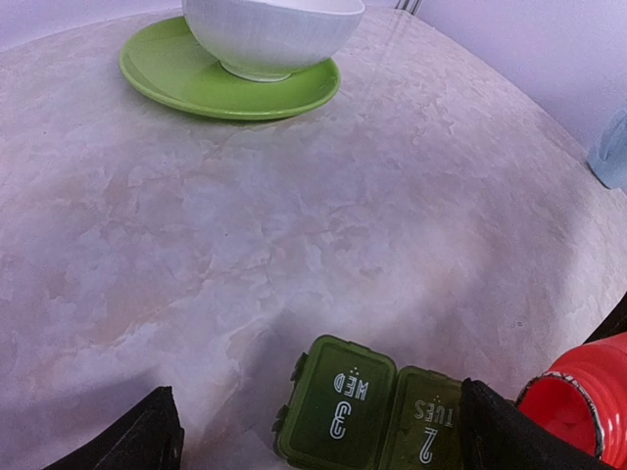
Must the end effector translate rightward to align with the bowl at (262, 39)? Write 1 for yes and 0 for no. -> 0
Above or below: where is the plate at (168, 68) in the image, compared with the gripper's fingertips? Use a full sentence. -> The plate at (168, 68) appears above the gripper's fingertips in the image.
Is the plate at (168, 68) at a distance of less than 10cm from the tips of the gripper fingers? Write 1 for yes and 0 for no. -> 0
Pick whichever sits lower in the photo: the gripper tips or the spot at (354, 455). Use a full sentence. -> The spot at (354, 455) is lower in the photo.
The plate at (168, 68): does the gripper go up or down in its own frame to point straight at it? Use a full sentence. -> To aim directly at the plate at (168, 68), the end effector must shift, in its own frame, up.
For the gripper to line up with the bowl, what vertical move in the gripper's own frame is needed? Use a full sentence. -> In tool coordinates, the vertical delta from the gripper's pointing axis to the bowl is 10.9cm up.
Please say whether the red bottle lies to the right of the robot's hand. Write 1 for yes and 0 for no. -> 1
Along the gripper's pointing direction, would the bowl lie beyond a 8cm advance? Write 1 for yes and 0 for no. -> 1
